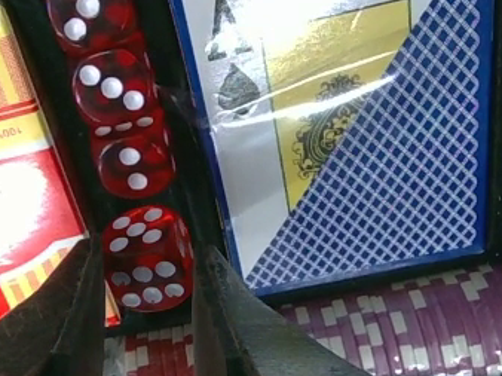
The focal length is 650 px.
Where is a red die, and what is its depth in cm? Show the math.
Location: (146, 235)
Edges: (144, 207), (152, 311)
Size in the image = sqrt((152 - 144)^2 + (311 - 207)^2) = 104 px
Real size ≈ 2.3 cm
Distance from the camera = focal length * real size / size in the image = 650 * 2.3 / 104 = 14.4 cm
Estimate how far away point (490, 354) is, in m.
0.160
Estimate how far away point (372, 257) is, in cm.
16.5
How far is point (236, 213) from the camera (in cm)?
15.7
